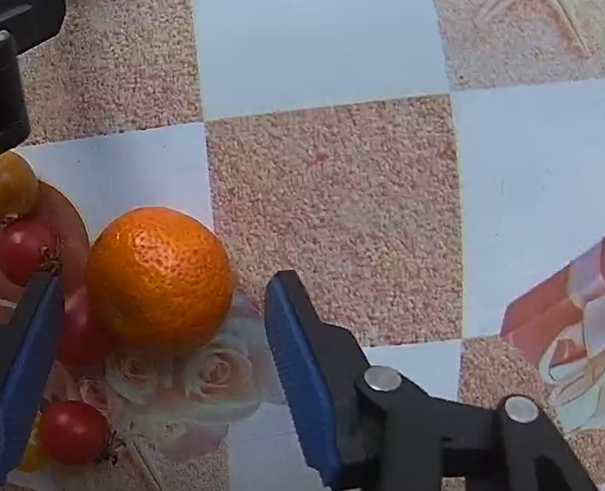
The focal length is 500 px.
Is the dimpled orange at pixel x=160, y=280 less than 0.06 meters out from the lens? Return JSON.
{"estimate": false}
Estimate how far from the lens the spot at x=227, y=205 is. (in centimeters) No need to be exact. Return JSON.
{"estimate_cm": 13}
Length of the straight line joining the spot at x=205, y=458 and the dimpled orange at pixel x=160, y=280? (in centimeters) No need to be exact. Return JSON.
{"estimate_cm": 7}
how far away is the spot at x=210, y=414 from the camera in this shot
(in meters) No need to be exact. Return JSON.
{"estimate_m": 0.14}
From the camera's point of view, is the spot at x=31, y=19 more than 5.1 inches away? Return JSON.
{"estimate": false}
